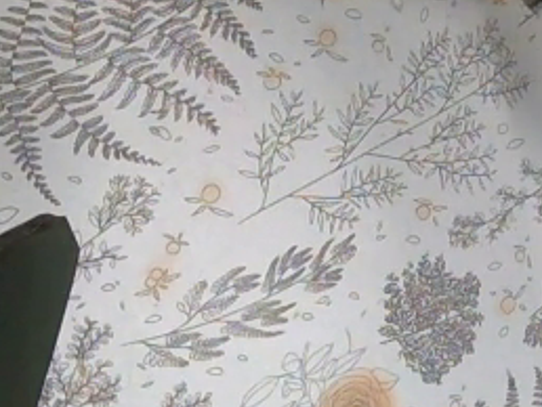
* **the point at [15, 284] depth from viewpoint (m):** 0.128
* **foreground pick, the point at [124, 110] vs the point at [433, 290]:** point at [124, 110]
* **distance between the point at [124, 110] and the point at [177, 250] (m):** 0.063
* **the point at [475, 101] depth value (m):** 0.402
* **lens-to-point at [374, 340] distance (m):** 0.393
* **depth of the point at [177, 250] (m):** 0.353
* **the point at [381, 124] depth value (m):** 0.383
